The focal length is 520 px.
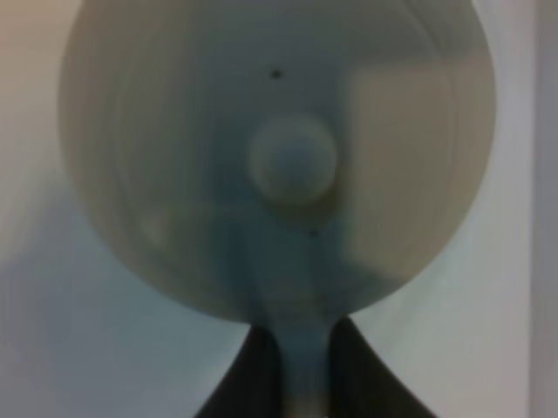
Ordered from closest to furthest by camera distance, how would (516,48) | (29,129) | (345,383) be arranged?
(345,383)
(29,129)
(516,48)

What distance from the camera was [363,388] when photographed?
3.39 inches

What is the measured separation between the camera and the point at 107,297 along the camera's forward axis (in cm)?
17.1

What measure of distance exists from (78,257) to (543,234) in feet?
1.036

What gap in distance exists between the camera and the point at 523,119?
1.059 feet

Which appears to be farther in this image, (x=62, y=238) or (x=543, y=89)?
(x=543, y=89)

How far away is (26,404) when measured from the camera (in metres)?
0.162

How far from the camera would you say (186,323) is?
0.629 feet

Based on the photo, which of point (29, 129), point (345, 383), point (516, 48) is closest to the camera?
point (345, 383)

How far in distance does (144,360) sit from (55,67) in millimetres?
100

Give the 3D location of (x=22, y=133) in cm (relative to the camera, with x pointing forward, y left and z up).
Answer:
(14.7, 7.1, 2.2)

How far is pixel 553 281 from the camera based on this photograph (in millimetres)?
383

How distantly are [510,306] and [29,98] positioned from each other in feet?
1.044

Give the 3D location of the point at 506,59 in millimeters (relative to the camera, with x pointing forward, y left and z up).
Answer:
(298, -129, 86)

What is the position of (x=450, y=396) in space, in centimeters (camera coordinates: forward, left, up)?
(32.9, -10.7, -11.4)

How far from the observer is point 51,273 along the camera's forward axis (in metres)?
0.158

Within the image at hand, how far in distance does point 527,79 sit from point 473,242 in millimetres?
102

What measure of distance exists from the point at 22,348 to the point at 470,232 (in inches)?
9.58

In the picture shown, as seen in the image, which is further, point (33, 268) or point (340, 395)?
point (33, 268)

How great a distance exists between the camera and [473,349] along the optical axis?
33.5 cm

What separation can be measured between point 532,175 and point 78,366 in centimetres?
29.4

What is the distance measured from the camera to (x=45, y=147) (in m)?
0.151

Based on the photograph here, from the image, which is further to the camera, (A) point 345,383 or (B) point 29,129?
(B) point 29,129
